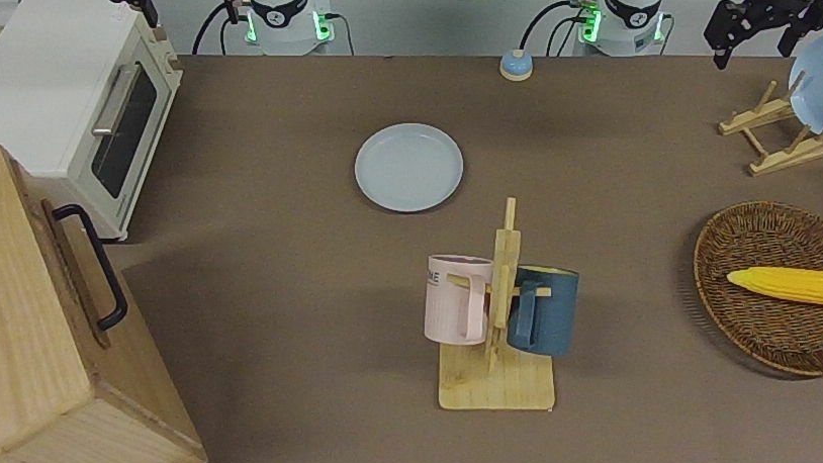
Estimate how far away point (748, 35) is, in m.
0.767
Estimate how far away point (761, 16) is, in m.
0.751
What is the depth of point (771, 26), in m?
0.773
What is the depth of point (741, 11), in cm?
74.8
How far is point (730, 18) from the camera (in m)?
0.742
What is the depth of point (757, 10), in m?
0.742
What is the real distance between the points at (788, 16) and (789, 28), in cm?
6.8
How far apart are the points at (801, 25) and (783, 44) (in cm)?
5.7
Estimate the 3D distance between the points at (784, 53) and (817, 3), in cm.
8.3
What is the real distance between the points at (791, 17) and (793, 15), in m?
0.003
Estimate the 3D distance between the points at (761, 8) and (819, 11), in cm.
8.9
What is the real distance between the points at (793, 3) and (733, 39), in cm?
8.3
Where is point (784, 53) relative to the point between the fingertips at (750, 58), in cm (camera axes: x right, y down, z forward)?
4.3, -0.6, -0.4
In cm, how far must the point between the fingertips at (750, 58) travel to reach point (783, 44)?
4.5
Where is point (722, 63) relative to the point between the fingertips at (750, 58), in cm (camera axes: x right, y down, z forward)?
-4.7, 1.0, -2.1
